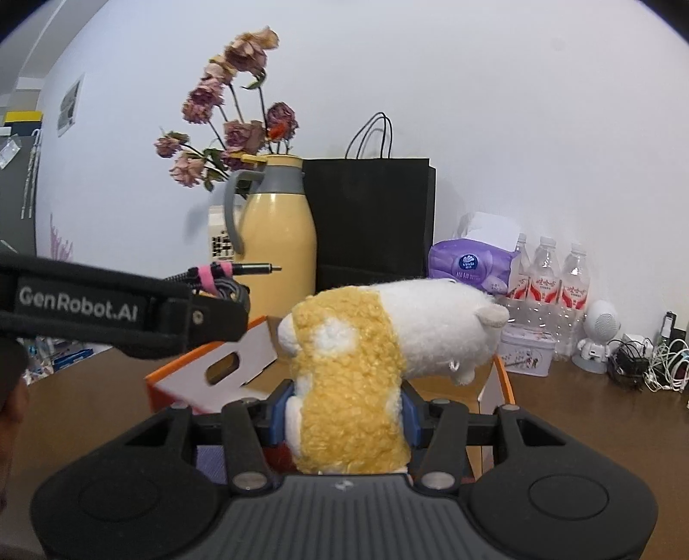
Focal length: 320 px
Checking: how far is pixel (596, 234) from my camera right now (centimetres)? No need to be exact. Number only.
47
Checking: how far is pixel (217, 141) from my camera right now (centimetres)? No need to be exact. Number only.
74
Checking: how far is pixel (211, 284) from my camera right now (centimetres)? No need to be exact. Number only.
19
Checking: how far is pixel (311, 384) from my camera right now (centimetres)? No need to be exact. Number only.
12
Checking: how far is pixel (139, 164) from my camera right now (centimetres)? No need to be exact. Number only.
89
Checking: how far is pixel (346, 190) from my camera right now (centimetres)? No need to be exact. Number only.
54
How far is pixel (85, 438) from me, looking through this camera (centimetres)? No need to be exact. Number only.
24
